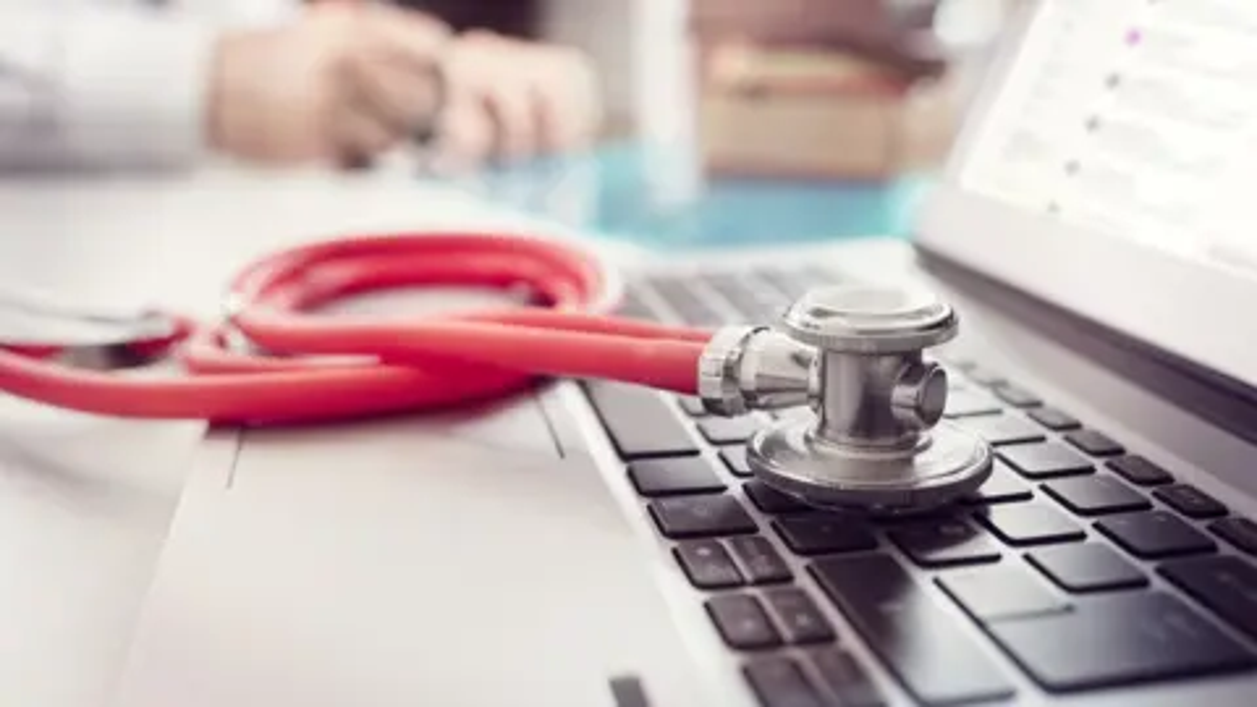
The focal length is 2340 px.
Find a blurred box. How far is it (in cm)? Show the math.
Pixel: (815, 116)
Edges: (697, 103), (951, 129)
Apparent size = √((951 − 697)² + (129 − 103)²) = 255 px
Actual size ≈ 18.0 cm
Distance = focal length × actual size / apparent size = 2340 × 18.0 / 255 = 165.2 cm
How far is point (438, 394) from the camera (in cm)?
72.3
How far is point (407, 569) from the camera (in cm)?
64.8
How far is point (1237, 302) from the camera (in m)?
0.687
